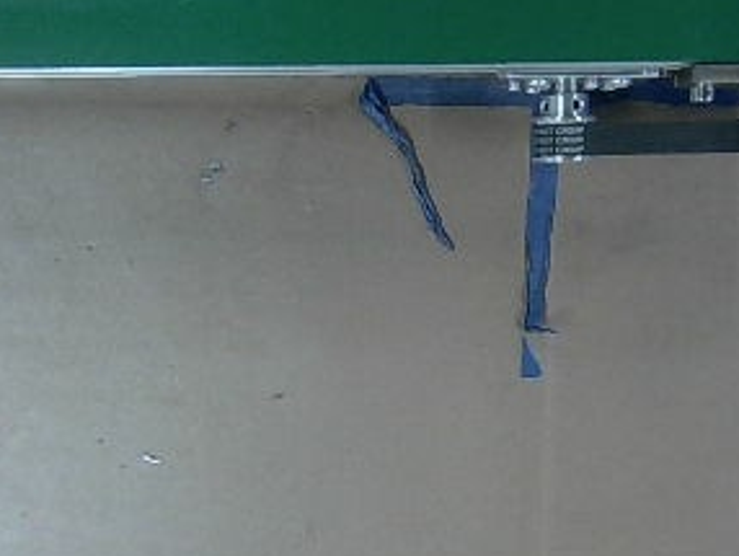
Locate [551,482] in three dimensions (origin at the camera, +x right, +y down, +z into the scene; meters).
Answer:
(0.068, 0.076, 0.441)

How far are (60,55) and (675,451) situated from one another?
25.4 centimetres

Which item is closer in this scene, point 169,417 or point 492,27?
point 492,27

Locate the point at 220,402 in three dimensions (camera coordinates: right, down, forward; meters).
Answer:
(-0.055, 0.046, 0.442)

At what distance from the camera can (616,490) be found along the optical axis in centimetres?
44.1

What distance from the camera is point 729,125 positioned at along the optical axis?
368 millimetres

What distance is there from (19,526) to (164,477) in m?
0.06

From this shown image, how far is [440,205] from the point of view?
1.421 feet

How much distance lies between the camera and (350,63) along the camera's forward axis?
0.36 meters

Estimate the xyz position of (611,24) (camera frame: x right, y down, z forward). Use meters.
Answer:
(0.071, -0.074, 0.356)

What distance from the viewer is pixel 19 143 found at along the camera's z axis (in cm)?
43.5

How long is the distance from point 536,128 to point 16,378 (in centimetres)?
20.9

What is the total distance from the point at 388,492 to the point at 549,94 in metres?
0.16

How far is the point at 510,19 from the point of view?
35.7 centimetres

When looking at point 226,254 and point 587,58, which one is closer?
point 587,58

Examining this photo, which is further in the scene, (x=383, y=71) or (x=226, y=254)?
(x=226, y=254)

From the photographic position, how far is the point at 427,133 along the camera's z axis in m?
0.43

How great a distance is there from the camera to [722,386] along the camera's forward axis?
43.6 centimetres

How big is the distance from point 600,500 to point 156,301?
18.0 cm

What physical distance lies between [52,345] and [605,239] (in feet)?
0.67

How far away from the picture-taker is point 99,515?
447 millimetres
